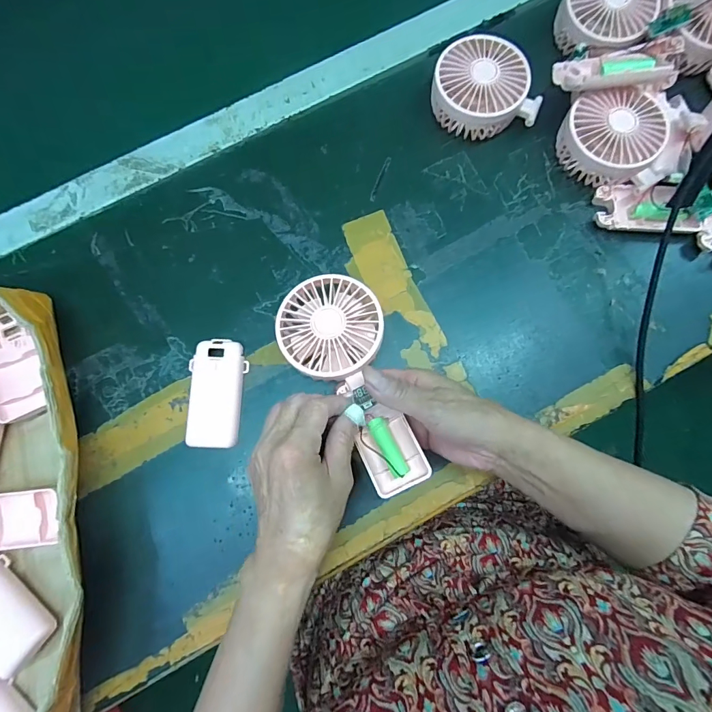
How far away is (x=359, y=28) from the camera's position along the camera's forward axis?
0.75 meters

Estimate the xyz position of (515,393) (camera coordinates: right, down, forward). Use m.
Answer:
(0.142, 0.034, 0.355)

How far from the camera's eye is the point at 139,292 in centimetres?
37.6

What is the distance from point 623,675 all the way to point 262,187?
44.3 cm

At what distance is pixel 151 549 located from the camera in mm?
338

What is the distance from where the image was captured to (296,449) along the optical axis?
0.25 m

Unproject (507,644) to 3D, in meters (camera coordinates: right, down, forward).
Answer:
(0.087, 0.165, 0.228)

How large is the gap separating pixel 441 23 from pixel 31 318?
0.49m

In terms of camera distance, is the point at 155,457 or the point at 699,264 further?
the point at 699,264

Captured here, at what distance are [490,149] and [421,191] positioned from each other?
8.4cm

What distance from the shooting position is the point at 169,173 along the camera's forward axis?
394 mm

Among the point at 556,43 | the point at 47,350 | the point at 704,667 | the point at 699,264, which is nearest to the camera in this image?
the point at 704,667

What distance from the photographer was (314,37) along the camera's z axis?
74.8cm

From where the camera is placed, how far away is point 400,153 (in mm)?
402

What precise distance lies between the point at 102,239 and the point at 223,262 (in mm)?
119

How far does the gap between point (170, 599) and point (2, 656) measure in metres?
0.11

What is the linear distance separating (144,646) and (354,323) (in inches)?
12.26

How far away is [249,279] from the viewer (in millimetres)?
378

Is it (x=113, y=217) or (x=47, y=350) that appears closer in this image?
(x=47, y=350)

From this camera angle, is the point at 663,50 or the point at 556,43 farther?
the point at 556,43

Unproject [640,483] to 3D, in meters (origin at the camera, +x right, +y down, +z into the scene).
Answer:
(0.211, 0.095, 0.297)

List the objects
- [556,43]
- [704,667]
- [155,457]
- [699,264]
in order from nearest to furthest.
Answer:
1. [704,667]
2. [155,457]
3. [699,264]
4. [556,43]

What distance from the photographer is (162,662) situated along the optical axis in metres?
0.32
